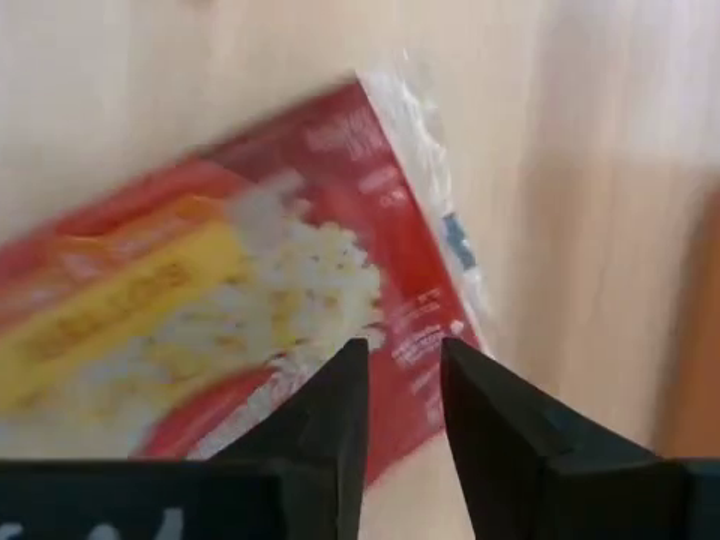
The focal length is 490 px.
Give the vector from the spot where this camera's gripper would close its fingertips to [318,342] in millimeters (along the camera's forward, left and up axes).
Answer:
(29, 23, -2)

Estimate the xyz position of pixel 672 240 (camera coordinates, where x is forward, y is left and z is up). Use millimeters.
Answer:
(208, -135, 13)

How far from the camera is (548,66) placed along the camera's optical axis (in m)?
0.168

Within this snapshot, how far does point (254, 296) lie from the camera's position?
0.423 feet

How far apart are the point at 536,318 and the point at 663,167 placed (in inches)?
3.54

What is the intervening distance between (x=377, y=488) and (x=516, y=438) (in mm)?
102

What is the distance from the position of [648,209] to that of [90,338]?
8.09 inches

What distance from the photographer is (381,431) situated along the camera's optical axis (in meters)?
0.150

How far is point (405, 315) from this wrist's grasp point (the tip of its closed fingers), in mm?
41

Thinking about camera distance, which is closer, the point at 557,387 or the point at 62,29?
the point at 62,29

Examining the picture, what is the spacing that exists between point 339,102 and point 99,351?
8.8 centimetres

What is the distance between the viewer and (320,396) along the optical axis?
7.5 centimetres

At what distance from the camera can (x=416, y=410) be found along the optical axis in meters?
0.155

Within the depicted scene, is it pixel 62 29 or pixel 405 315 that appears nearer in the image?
pixel 62 29

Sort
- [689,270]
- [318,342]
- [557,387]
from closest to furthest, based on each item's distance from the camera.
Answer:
[318,342], [557,387], [689,270]

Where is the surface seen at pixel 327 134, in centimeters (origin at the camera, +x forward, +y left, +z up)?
(13.4, 0.9, 3.7)

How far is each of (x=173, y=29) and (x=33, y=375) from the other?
86 mm

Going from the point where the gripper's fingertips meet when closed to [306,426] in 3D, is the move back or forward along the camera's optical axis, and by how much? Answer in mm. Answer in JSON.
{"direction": "back", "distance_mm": 43}

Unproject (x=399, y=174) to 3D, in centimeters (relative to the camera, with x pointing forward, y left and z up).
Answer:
(14.5, -1.2, 2.8)

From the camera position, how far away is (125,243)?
0.376 feet

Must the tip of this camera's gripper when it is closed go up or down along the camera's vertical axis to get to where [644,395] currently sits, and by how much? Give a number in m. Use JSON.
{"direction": "down", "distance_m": 0.036}

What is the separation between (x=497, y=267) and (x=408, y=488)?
0.079 m

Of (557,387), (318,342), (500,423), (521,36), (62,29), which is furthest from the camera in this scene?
(557,387)

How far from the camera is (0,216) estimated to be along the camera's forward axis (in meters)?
0.105

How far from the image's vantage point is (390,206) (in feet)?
0.471

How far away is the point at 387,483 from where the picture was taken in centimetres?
15.6

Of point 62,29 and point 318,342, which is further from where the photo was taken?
point 318,342
